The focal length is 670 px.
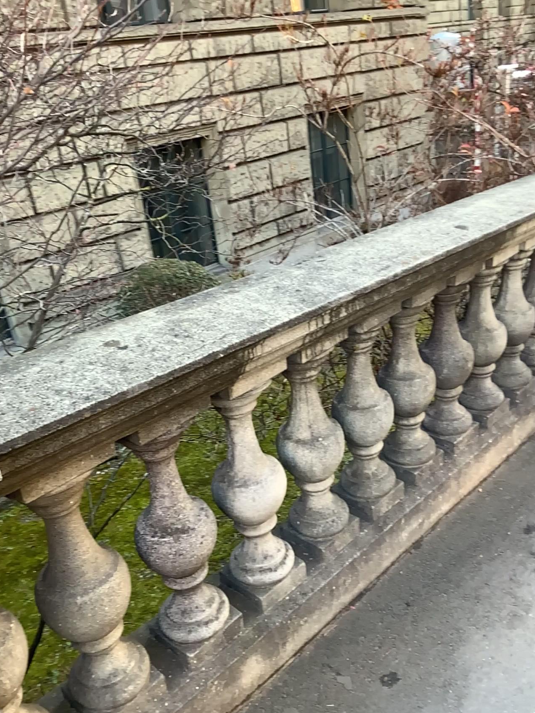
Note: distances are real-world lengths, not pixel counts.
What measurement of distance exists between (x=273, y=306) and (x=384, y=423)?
73 cm

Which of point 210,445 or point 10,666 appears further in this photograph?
point 210,445

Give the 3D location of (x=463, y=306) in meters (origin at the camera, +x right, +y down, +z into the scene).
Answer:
(0.73, -0.19, 2.49)

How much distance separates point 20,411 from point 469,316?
1.84m

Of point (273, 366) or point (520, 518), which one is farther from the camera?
point (520, 518)

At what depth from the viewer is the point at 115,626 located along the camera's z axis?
4.96 ft

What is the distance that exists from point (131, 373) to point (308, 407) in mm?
784

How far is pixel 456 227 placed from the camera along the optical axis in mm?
2123

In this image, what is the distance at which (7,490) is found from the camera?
121 centimetres

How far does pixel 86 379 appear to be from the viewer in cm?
125

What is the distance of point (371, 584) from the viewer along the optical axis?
216cm

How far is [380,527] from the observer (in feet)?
7.19

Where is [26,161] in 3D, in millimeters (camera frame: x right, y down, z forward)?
(-587, -477, 1636)

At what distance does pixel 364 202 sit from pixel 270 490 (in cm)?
169

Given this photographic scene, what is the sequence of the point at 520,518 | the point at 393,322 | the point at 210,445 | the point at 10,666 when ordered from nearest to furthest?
the point at 10,666 < the point at 393,322 < the point at 520,518 < the point at 210,445

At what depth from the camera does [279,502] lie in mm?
2032

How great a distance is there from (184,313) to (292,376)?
0.46 metres

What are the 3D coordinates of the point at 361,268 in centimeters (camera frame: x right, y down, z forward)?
(25, -24, 180)

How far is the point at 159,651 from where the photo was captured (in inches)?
64.7

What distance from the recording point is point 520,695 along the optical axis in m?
1.75

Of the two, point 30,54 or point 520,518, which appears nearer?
point 30,54

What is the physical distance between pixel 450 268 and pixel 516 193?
69 cm

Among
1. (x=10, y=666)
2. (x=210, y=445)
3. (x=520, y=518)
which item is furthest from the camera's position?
(x=210, y=445)
